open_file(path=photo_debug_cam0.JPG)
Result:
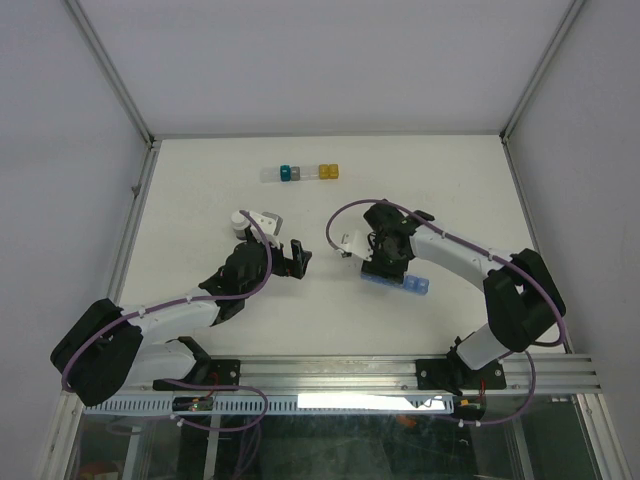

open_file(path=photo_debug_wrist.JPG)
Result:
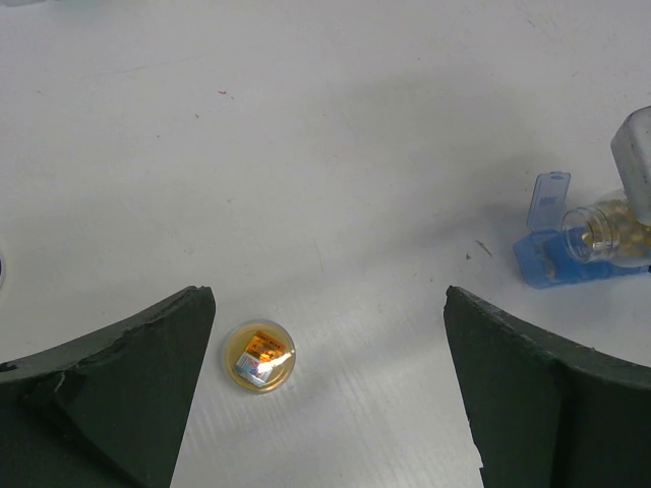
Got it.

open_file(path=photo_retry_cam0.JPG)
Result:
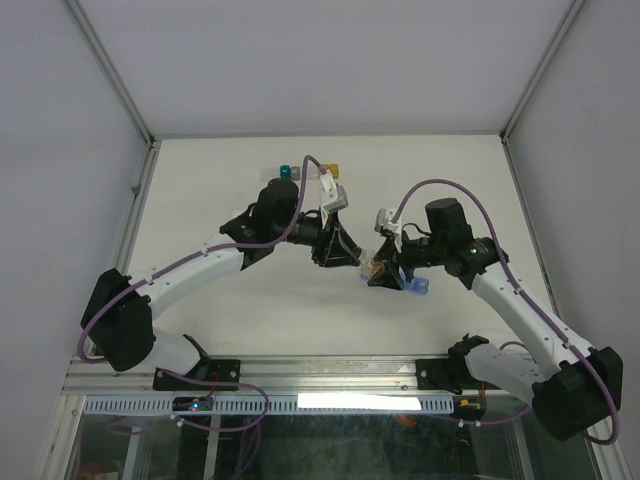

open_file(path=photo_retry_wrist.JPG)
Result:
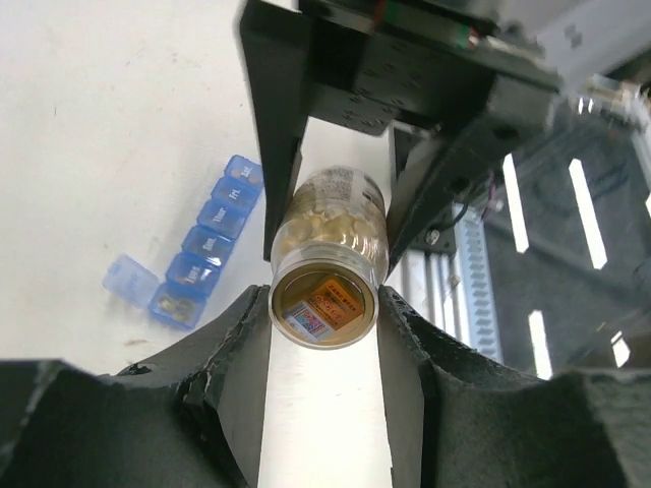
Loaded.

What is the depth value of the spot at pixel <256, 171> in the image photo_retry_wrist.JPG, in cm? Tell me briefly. The spot at pixel <256, 171> in the image photo_retry_wrist.JPG sits about 38.1 centimetres away.
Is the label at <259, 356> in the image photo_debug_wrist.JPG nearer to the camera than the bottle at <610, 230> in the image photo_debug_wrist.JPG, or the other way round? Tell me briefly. The label, by the look of it.
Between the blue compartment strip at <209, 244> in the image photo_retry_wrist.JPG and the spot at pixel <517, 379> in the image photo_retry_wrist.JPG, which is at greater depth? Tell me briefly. The blue compartment strip at <209, 244> in the image photo_retry_wrist.JPG is deeper.
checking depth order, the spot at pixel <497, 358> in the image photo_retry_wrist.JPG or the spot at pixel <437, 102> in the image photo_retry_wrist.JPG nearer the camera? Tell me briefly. The spot at pixel <437, 102> in the image photo_retry_wrist.JPG, it seems.
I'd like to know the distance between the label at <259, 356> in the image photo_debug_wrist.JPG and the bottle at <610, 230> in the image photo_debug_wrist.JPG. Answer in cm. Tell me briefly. About 22.3 centimetres, straight-line.
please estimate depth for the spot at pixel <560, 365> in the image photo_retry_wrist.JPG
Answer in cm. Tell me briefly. It's 45.1 centimetres away.
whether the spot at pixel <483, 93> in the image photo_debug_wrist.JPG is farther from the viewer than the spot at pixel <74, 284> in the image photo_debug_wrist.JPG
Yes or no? yes
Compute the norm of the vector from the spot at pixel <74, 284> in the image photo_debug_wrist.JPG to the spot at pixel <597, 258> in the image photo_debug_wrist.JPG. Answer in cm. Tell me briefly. Looks like 31.1 centimetres.
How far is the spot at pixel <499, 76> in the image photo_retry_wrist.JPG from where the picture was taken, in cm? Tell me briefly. Estimated at 11.6 centimetres.
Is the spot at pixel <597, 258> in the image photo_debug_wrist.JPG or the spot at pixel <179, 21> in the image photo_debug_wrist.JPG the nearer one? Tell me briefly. The spot at pixel <597, 258> in the image photo_debug_wrist.JPG sits closer.
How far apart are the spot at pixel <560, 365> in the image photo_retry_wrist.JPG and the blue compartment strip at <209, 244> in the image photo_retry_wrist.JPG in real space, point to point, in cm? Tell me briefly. Estimated: 40.8 centimetres.
